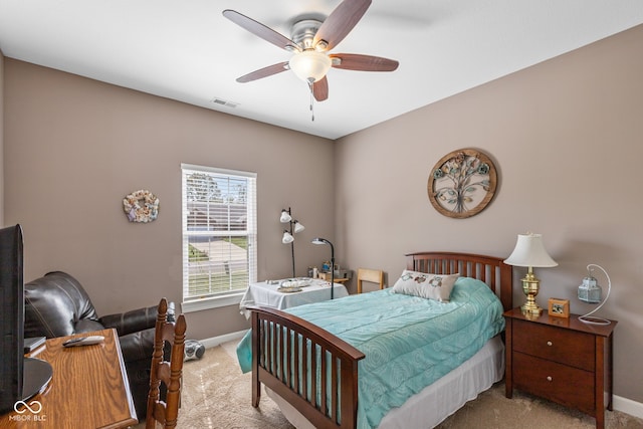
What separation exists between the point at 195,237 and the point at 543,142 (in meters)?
3.58

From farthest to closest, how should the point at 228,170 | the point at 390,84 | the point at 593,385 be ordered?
the point at 228,170 → the point at 390,84 → the point at 593,385

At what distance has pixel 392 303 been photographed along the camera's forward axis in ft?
8.95

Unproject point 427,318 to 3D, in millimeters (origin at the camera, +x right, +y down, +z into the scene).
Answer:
(766, 755, 2279)

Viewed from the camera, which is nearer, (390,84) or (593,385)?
(593,385)

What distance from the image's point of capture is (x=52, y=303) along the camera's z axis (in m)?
2.03

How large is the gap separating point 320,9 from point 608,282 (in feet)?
9.42

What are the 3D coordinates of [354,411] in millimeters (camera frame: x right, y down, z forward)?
(163, 985, 1578)

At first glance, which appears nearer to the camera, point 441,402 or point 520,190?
point 441,402

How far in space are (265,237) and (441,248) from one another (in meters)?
2.14

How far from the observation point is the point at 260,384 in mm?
2510

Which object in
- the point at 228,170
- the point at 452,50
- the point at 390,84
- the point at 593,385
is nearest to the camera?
the point at 593,385

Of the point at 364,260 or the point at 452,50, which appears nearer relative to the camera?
the point at 452,50

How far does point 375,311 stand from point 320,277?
193cm

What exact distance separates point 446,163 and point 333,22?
7.26ft

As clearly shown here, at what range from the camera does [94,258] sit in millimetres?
2938

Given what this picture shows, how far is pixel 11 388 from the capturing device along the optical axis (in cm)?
81

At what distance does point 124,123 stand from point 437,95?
3.25m

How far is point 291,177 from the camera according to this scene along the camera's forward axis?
14.4 ft

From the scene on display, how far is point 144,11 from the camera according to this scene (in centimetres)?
204

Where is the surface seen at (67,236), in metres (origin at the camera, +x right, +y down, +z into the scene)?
(-2.26, 0.20, 2.81)

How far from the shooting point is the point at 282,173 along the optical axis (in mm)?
4297

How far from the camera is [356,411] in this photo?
5.20 ft
